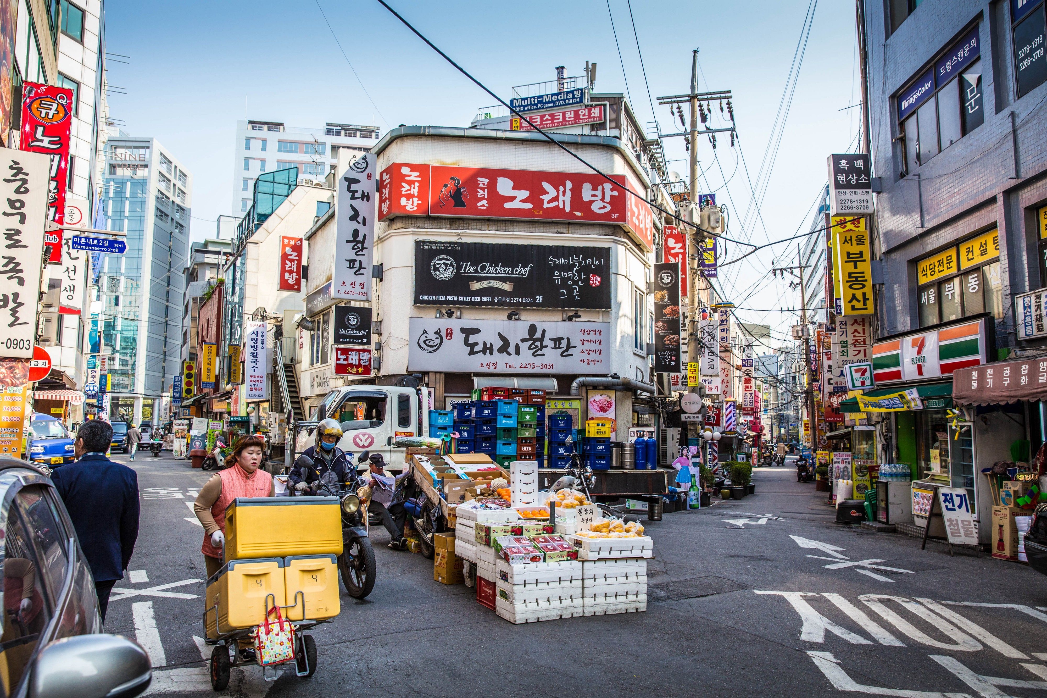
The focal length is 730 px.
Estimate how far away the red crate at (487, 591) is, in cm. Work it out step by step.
Edge pixels: (476, 575), (494, 610)
True size ≈ 42.7 cm
Size in pixels = √((494 − 476)² + (610 − 575)²) = 39 px
Distance = focal length × true size ÷ size in pixels = 730 × 42.7 ÷ 39 = 799.3 cm
